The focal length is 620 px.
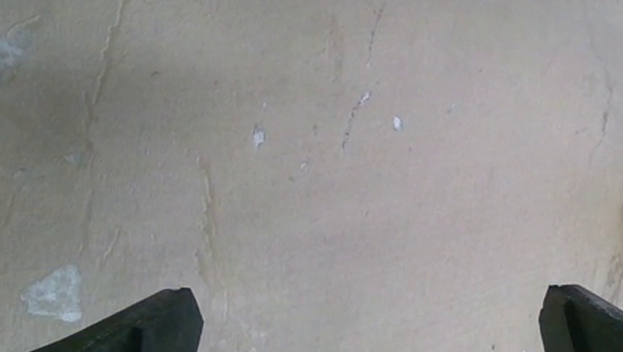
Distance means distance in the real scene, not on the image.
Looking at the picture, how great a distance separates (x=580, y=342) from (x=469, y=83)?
0.678 ft

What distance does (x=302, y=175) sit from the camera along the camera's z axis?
0.248m

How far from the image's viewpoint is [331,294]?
25.8 centimetres

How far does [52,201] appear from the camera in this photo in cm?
19.6

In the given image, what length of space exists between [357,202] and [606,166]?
8.52 inches

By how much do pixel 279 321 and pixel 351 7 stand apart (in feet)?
0.431

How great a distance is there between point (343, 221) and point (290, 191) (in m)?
0.030

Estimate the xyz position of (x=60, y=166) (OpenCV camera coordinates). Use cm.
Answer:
(-7.4, -0.3, 19.8)

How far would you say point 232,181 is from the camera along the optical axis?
230mm

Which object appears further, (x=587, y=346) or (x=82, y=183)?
(x=82, y=183)

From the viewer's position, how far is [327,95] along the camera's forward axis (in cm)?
25.4

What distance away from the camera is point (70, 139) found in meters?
0.199

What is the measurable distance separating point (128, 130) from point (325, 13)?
0.093 metres

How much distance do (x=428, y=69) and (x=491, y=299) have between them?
0.423ft

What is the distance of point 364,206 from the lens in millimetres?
267

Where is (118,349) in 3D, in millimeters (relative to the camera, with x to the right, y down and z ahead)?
(-33, 31, 112)

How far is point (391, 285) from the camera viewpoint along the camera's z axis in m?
0.278

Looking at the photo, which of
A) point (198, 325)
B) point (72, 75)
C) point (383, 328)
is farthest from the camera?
point (383, 328)

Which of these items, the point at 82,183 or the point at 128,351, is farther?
the point at 82,183

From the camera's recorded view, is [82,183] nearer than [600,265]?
Yes

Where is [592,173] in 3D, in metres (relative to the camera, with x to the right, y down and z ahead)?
(0.181, -0.002, 0.376)

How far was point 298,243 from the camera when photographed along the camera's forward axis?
248 millimetres

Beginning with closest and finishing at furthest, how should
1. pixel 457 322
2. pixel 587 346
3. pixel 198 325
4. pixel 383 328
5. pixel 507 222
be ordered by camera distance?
pixel 587 346, pixel 198 325, pixel 383 328, pixel 457 322, pixel 507 222
